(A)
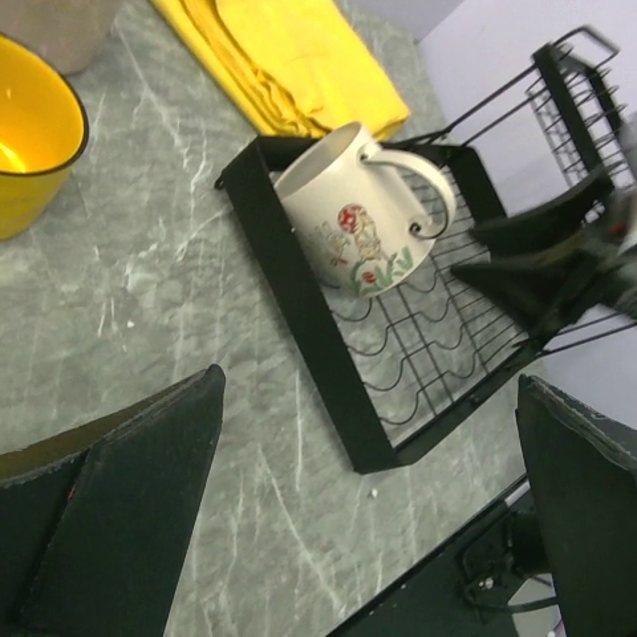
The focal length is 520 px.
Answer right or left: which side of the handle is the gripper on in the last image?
left

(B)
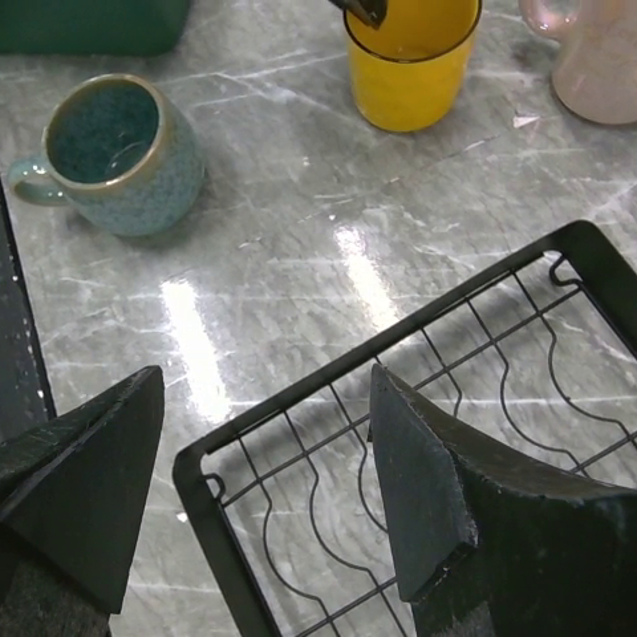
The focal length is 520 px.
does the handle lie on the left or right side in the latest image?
left

